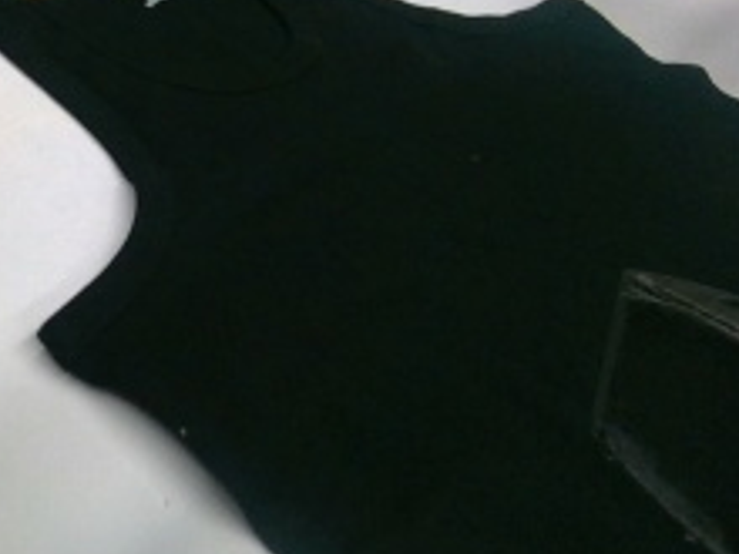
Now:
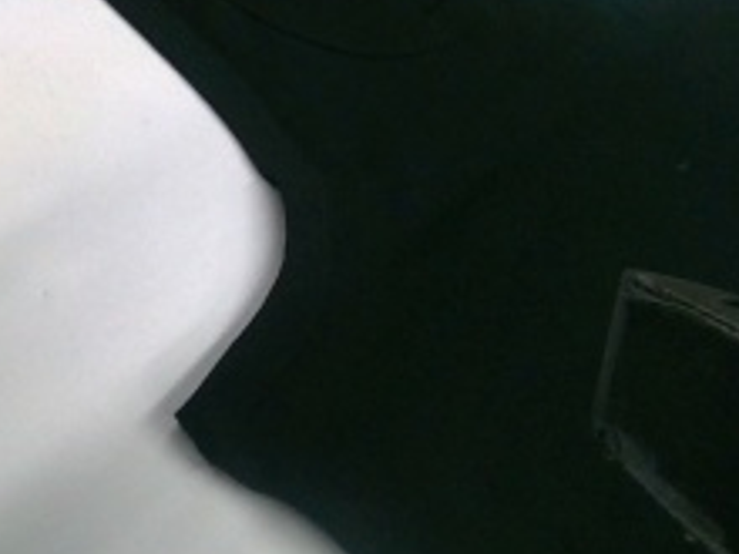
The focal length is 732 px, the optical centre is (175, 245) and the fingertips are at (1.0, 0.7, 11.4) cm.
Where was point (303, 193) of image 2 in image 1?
[154, 188]
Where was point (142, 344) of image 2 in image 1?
[22, 294]
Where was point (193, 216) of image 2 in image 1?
[69, 209]
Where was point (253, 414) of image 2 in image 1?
[100, 336]
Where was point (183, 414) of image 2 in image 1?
[43, 336]
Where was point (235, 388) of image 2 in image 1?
[86, 318]
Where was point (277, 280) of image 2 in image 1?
[124, 246]
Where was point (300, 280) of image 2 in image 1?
[144, 245]
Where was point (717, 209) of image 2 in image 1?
[500, 188]
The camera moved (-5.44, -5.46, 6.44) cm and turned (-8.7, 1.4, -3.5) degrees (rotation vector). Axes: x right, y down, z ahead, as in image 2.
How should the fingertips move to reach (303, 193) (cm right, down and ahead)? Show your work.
In image 1: (154, 188)
Lens distortion: small
Without the rotation = (154, 188) rotated by (8.7, -1.4, 3.5) degrees = (142, 72)
Disparity in x = 142 - 303 = -161 px
Pixels from centre = 142 - 175 = -33 px
Depth = (focal length × move right - pixels from centre × move ahead) / disparity = (732 × (-5.44) - (-33) × 6.44) / (-161) = (-3982.08 - (-212.52)) / (-161) = -3769.56 / (-161) = 23.4 cm
Right of the camera = (x - centre x) × depth / focal length = (303 - 175) × 23.4 / 732 = 4.1 cm
Down from the camera = (y - centre y) × depth / focal length = (193 - 245) × 23.4 / 732 = -1.7 cm
Offset = (right, down, depth) - fingertips = (4.1, -1.7, 23.4) - (1.0, 0.7, 11.4) = (3.1, -2.4, 12.0) cm
Would the fingertips close on that exact spot? no
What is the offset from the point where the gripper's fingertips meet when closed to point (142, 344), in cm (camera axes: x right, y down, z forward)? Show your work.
In image 1: (22, 294)
Lens distortion: small
Without the rotation = (22, 294) rotated by (8.7, -1.4, 3.5) degrees = (4, 173)
Disparity in y = 173 - 344 = -171 px
Pixels from centre = 173 - 245 = -72 px
Depth = (focal length × move down - pixels from centre × move ahead) / disparity = (732 × (-5.46) - (-72) × 6.44) / (-171) = (-3996.72 - (-463.68)) / (-171) = -3533.04 / (-171) = 20.7 cm
Right of the camera = (x - centre x) × depth / focal length = (142 - 175) × 20.7 / 732 = -0.9 cm
Down from the camera = (y - centre y) × depth / focal length = (344 - 245) × 20.7 / 732 = 2.8 cm
Offset = (right, down, depth) - fingertips = (-0.9, 2.8, 20.7) - (1.0, 0.7, 11.4) = (-1.9, 2.1, 9.3) cm
Would the fingertips close on that exact spot? no
